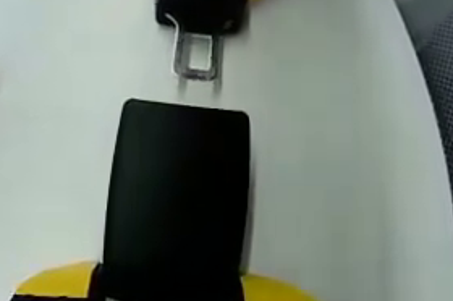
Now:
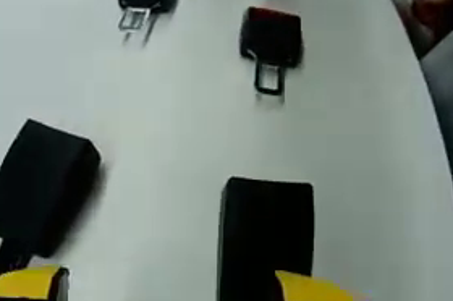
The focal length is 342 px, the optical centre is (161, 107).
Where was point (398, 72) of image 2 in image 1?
[368, 0]
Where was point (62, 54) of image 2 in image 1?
out of view
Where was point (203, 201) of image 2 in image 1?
[101, 140]
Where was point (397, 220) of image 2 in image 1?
[372, 175]
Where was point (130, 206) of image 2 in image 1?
[11, 146]
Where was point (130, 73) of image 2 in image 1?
out of view
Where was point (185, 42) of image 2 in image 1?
out of view
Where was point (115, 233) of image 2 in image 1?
out of view
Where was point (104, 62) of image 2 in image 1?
out of view
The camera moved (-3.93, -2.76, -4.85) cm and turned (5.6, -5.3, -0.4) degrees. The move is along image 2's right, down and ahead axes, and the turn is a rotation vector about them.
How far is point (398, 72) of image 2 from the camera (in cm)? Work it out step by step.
Match in image 1: (368, 0)
Lens distortion: too large to triangulate
Estimated depth ≈ 26.0 cm
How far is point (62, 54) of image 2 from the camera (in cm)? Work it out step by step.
Match in image 1: out of view, so can't triangulate
Estimated depth ≈ 28.7 cm
